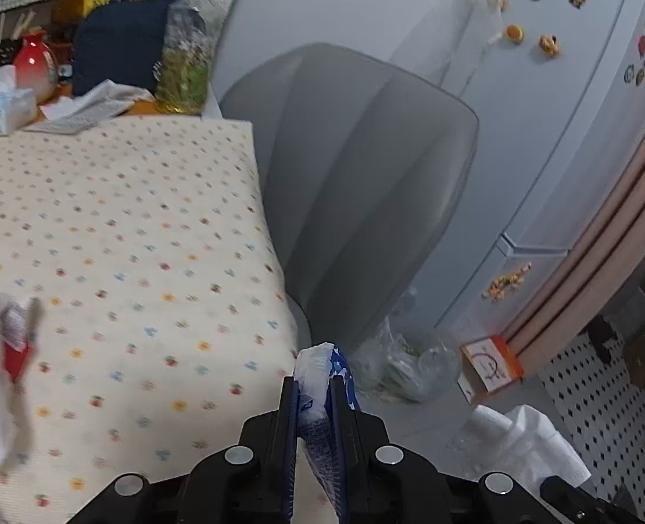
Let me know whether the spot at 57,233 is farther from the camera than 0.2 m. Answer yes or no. yes
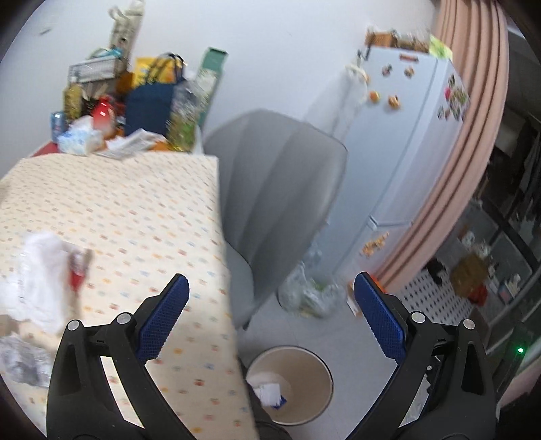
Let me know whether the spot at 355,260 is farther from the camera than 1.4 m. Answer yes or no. no
